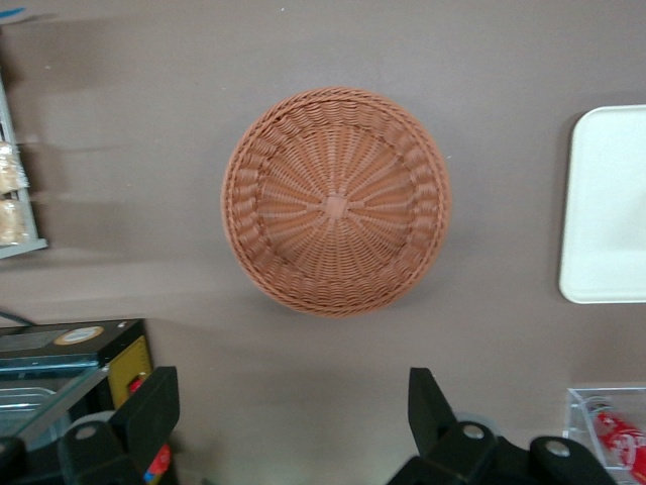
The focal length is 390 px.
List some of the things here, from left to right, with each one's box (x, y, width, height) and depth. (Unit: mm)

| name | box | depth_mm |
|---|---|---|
| clear plastic packet | [0, 199, 28, 47] | 555 |
| clear plastic packet | [0, 141, 28, 53] | 544 |
| black and yellow box | [0, 319, 152, 132] | 498 |
| clear plastic container | [0, 367, 107, 83] | 470 |
| round wicker basket | [222, 87, 229, 230] | 543 |
| white plastic tray | [560, 105, 86, 198] | 542 |
| clear plastic container | [563, 387, 83, 98] | 582 |

